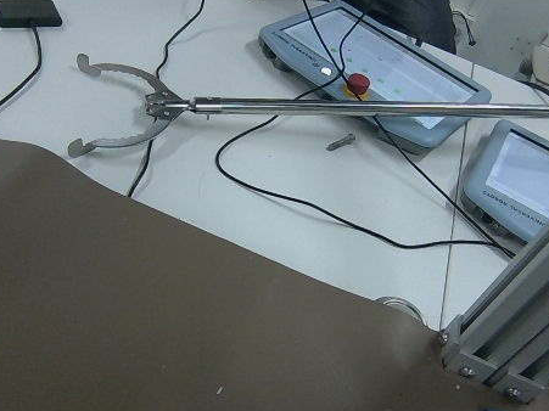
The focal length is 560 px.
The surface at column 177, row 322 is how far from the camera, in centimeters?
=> 35.4
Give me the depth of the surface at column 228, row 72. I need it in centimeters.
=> 76.6
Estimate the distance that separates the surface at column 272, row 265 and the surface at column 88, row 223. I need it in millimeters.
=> 132
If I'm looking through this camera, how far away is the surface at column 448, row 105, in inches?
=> 28.5
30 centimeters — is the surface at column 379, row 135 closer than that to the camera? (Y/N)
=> N
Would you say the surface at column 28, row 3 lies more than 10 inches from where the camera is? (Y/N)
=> Y
